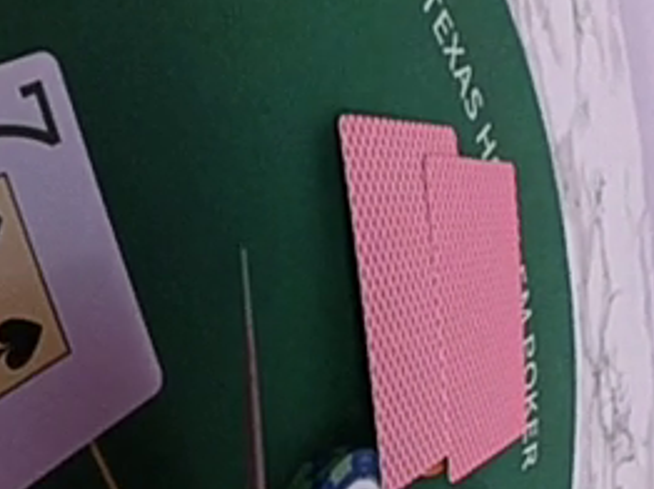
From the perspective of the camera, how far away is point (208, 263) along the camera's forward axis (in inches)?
6.42

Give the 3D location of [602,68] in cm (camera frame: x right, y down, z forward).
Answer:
(12.3, -8.0, 36.9)

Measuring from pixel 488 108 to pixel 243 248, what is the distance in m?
0.123

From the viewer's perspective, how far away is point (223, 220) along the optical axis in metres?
0.167

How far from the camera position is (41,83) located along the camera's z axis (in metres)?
0.133

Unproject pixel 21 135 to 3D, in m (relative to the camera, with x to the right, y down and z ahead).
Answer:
(-0.048, -0.018, 0.129)

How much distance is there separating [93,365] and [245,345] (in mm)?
39

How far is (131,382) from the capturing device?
147mm

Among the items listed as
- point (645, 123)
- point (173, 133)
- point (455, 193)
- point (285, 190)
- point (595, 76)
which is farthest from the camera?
point (645, 123)

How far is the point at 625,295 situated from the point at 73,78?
1.040 ft

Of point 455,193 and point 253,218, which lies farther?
point 455,193

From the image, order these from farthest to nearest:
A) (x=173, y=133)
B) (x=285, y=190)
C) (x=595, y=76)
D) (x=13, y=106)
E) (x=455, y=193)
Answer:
(x=595, y=76) → (x=455, y=193) → (x=285, y=190) → (x=173, y=133) → (x=13, y=106)

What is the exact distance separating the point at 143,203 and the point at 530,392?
182 millimetres

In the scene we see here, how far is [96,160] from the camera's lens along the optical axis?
142 mm

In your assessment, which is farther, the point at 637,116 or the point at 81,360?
the point at 637,116

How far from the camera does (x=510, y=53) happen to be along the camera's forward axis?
281 mm

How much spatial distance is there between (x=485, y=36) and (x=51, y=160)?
0.169 meters

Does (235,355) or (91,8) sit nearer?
(91,8)

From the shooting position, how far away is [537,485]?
0.296 metres

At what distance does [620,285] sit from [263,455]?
25.8cm

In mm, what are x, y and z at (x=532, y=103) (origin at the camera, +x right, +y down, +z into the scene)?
(72, -50, 295)

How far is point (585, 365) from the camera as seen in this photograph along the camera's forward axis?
13.57 inches

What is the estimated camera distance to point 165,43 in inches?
6.11
